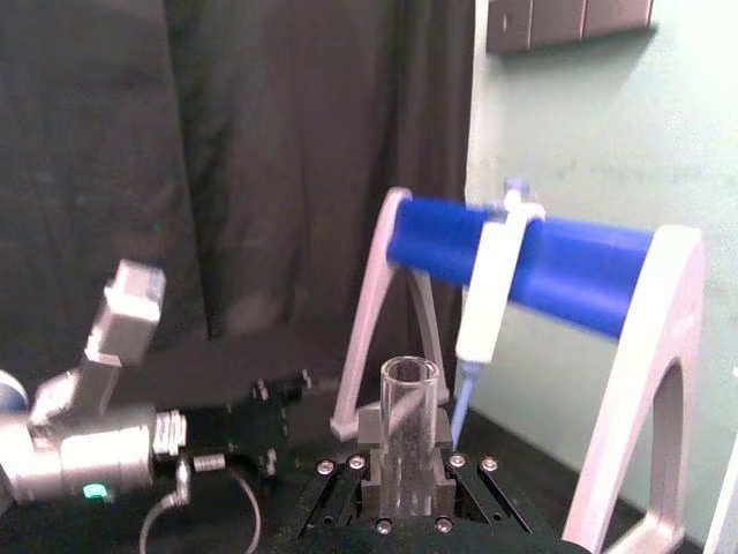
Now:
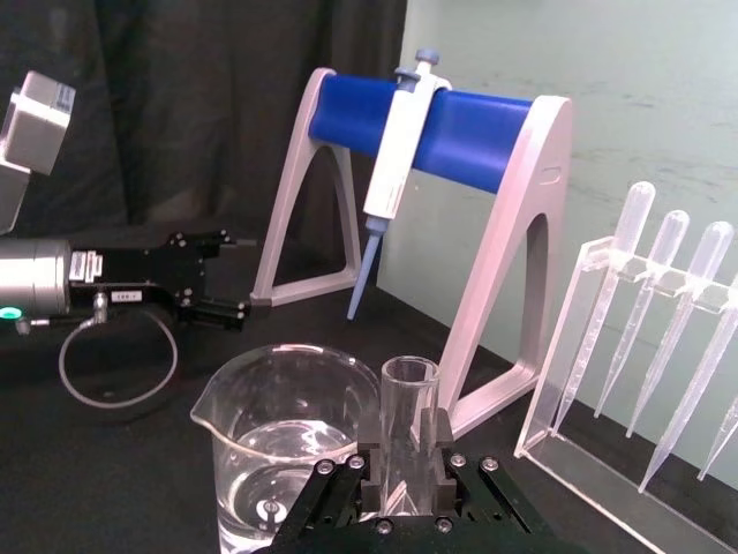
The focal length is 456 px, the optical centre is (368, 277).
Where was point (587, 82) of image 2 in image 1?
[679, 168]
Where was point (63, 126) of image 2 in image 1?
[153, 318]
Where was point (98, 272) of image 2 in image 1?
[182, 438]
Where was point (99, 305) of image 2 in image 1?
[182, 478]
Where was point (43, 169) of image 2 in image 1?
[133, 360]
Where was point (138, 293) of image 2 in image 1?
[221, 458]
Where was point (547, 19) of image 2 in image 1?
[623, 108]
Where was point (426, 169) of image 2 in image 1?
[523, 301]
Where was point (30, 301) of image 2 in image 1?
[116, 478]
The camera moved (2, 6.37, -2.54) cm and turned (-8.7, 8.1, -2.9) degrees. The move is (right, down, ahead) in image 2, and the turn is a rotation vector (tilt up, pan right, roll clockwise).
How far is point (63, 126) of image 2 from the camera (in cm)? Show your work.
In image 1: (153, 318)
Lens distortion: small
Corrected for the turn = (153, 318) rotated by (8.7, -8.1, 2.9) degrees = (68, 235)
Shift in y = 235 - 126 = 109 px
Pixels from centre = 235 - 277 = -42 px
Depth = (focal length × move down - pixels from centre × move ahead) / shift = (456 × 6.37 - (-42) × (-2.54)) / 109 = (2904.72 - 106.68) / 109 = 2798.04 / 109 = 25.7 cm
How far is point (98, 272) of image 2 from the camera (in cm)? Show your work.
In image 1: (182, 438)
Lens distortion: small
Corrected for the turn = (182, 438) rotated by (8.7, -8.1, 2.9) degrees = (105, 361)
Shift in y = 361 - 272 = 89 px
Pixels from centre = 361 - 277 = 84 px
Depth = (focal length × move down - pixels from centre × move ahead) / shift = (456 × 6.37 - 84 × (-2.54)) / 89 = (2904.72 - (-213.36)) / 89 = 3118.08 / 89 = 35.0 cm
